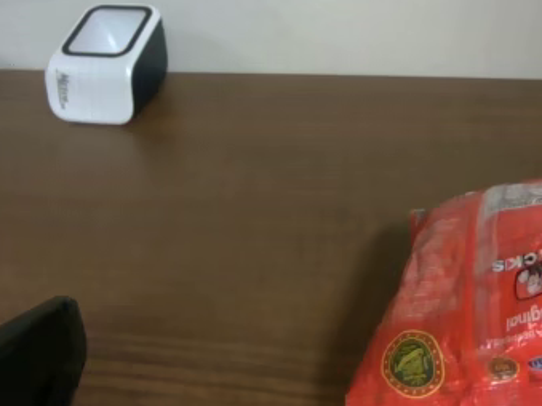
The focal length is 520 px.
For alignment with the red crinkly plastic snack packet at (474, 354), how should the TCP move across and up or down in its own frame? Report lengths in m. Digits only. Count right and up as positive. +0.055, -0.092
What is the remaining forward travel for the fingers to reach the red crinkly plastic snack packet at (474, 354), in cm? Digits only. 7.9
